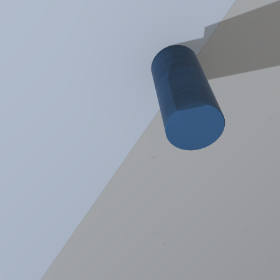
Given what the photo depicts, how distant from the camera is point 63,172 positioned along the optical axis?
0.667 ft

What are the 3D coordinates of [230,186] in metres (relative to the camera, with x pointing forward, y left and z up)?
(0.222, -0.054, -0.027)

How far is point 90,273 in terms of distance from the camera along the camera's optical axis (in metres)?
0.271

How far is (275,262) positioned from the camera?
281 mm

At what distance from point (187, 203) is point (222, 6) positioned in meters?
0.122

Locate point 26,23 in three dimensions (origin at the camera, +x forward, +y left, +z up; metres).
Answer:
(0.148, 0.047, 0.048)

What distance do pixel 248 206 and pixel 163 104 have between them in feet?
0.422

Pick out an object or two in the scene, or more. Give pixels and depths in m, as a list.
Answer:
- cylinder (186, 99): 0.128 m

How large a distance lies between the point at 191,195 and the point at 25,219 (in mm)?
104

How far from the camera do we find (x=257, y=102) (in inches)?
7.24

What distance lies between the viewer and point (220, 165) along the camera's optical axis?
0.689ft

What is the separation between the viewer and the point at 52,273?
26.7 cm

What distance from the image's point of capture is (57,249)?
249 mm

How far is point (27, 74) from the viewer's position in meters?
0.163
